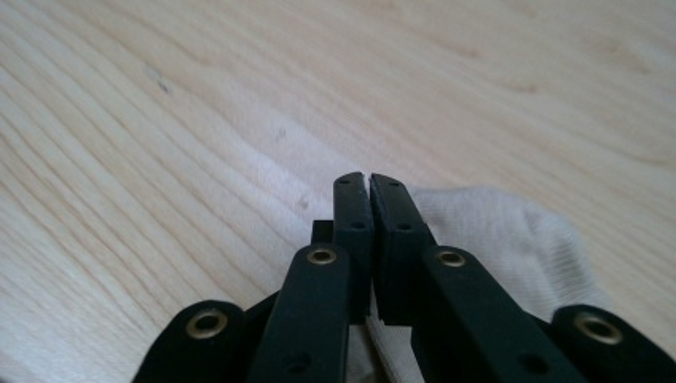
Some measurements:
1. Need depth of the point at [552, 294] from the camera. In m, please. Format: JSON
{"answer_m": 0.101}
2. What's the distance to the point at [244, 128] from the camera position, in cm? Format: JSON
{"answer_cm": 13.2}
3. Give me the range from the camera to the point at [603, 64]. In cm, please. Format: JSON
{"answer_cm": 18.3}
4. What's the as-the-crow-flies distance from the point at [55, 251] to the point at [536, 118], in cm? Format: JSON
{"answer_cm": 19.0}
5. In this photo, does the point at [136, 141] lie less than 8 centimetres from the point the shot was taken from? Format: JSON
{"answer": false}
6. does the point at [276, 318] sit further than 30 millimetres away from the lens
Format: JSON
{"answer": true}
